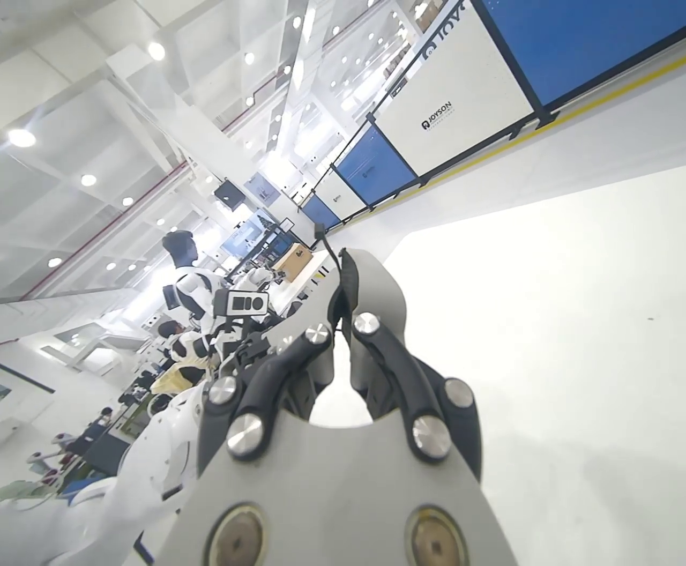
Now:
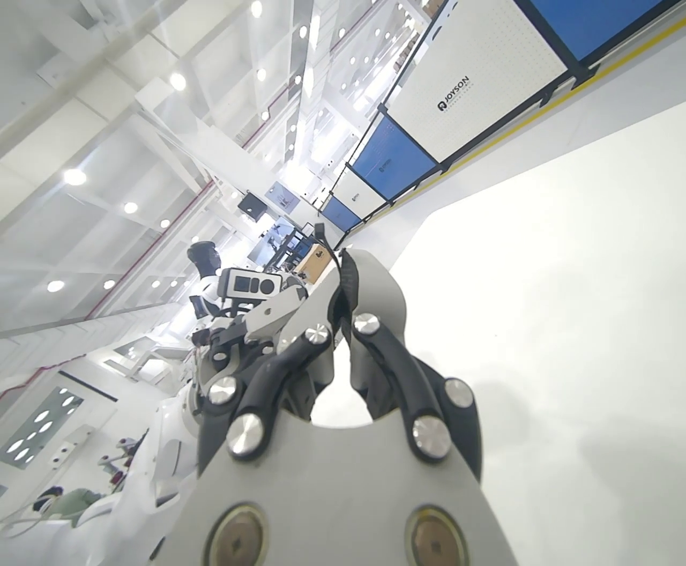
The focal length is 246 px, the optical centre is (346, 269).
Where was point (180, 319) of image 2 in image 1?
[135, 306]
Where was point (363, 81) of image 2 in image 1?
[353, 82]
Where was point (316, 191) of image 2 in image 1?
[296, 185]
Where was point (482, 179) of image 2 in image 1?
[455, 198]
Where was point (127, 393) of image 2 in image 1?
[67, 384]
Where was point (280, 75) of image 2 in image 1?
[269, 62]
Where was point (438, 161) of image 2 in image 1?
[418, 174]
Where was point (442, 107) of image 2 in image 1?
[426, 126]
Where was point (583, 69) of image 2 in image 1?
[546, 113]
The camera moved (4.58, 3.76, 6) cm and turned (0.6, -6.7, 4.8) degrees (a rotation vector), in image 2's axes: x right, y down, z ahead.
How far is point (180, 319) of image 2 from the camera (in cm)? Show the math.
In image 1: (135, 306)
Lens distortion: too large to triangulate
Depth ≈ 587.4 cm
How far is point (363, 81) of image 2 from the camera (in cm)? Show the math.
In image 1: (353, 82)
Lens distortion: small
With the camera's turn undone = (353, 82) rotated by (-0.6, 6.7, -4.8) degrees = (366, 84)
Shift in x = 366 - 363 = 3 px, too small to triangulate
Depth ≈ 572.8 cm
